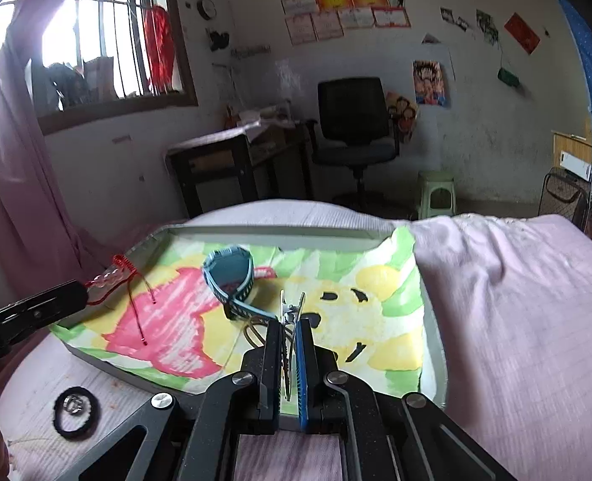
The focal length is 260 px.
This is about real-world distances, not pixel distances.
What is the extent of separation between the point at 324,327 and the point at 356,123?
5.451 ft

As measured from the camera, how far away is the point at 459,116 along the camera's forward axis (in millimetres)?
1556

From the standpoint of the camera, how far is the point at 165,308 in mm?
249

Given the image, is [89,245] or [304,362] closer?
[304,362]

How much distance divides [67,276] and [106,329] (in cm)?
47.5

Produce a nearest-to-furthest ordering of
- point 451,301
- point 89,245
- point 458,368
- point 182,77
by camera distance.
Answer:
point 458,368 < point 451,301 < point 89,245 < point 182,77

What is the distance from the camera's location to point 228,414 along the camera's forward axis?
56 mm

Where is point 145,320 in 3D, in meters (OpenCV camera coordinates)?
(-0.159, 0.083, 0.229)

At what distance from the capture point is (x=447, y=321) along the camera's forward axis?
220 mm

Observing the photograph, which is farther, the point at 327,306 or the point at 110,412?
the point at 327,306

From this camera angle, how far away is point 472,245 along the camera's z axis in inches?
13.34

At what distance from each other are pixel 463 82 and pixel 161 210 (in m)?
2.23

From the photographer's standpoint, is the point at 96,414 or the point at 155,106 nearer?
the point at 96,414

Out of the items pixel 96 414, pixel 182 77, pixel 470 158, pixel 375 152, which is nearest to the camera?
pixel 96 414

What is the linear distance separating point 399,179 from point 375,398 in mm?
2094

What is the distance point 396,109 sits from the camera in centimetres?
168.8

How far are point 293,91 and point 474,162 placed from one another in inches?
61.06

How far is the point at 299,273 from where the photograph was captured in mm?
297

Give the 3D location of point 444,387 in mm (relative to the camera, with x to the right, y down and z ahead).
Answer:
(93, 87, 120)

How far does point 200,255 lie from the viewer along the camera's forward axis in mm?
345

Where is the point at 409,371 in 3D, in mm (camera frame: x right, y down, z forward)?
(90, 98, 166)

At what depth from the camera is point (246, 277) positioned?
267 mm

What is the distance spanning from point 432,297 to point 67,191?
0.94 meters
